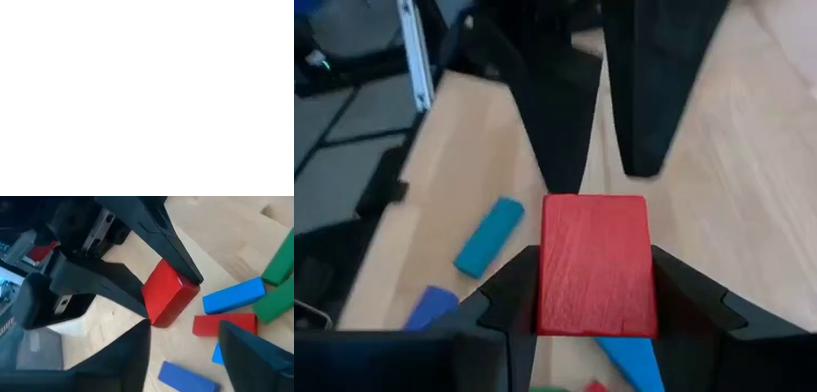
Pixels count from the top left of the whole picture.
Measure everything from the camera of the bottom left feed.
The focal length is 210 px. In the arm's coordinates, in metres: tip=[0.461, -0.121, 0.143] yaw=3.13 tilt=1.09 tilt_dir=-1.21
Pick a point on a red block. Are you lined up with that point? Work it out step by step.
Red block: at (168, 294)
Where the gripper would land, going straight down: (260, 383)
Offset right in the picture ≈ -0.004 m
Offset up in the picture ≈ 0.019 m
Picture right, in the arm's axes = (cos(yaw), sin(yaw)) = (cos(3.13), sin(3.13)) = (-1.000, 0.012)
Picture up, in the arm's axes = (-sin(yaw), cos(yaw)) = (-0.012, -1.000)
Move = offset right × picture right + offset up × picture up = -0.004 × (-1.000, 0.012) + 0.019 × (-0.012, -1.000) = (0.004, -0.019) m
Goal = tip + move = (0.461, -0.121) + (0.004, -0.019) = (0.465, -0.140) m
Length of the move = √(0.004² + (-0.019)²) = 0.019 m
Lined up (within 0.02 m)? 0.019 < 0.02, so yes
